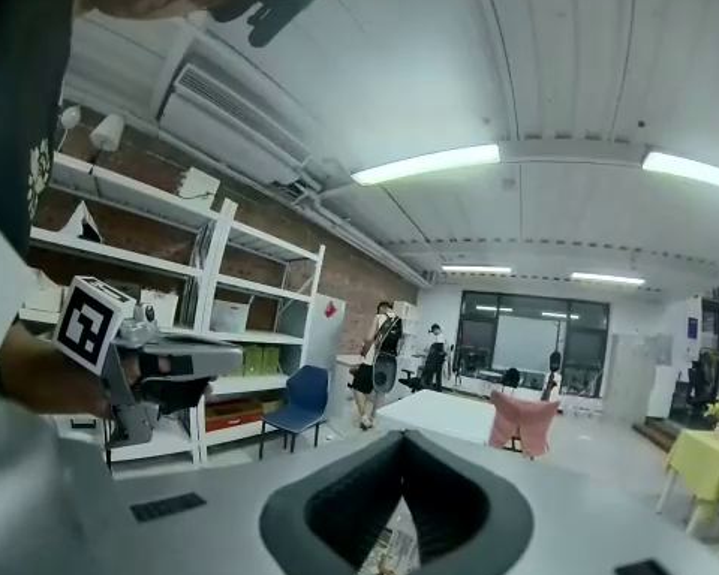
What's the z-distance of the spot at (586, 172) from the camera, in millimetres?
Depth: 1302 mm.

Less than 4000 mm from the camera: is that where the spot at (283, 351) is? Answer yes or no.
Yes.

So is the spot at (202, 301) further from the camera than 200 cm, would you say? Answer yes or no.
No.

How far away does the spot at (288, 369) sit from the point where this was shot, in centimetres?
It's about 228.0 cm away.

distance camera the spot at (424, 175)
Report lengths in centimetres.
Roughly 222.2 cm.

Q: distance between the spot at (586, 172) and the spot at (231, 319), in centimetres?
Straight line: 323.1 cm.

